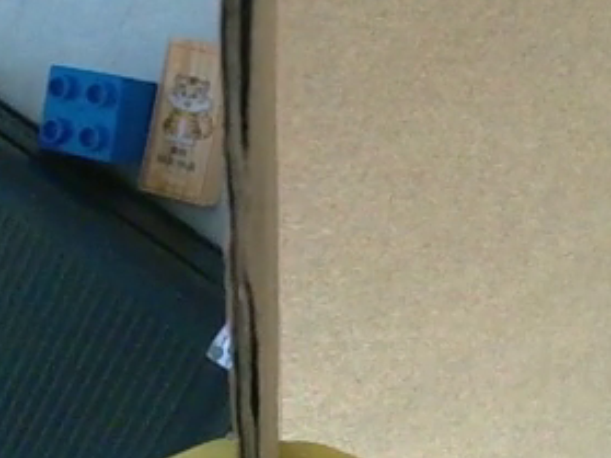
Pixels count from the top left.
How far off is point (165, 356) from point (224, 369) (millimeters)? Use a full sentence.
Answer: Going straight from point (224, 369) to point (165, 356) covers 20 mm.
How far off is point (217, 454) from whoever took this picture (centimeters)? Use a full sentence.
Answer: The camera is separated from point (217, 454) by 8.7 cm.
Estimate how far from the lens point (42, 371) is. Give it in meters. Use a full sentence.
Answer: From the lens, point (42, 371) is about 0.287 m away.
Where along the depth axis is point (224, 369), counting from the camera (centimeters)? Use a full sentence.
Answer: From the viewpoint of this photo, point (224, 369) is 26.6 cm away.
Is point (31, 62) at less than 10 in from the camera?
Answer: Nope.
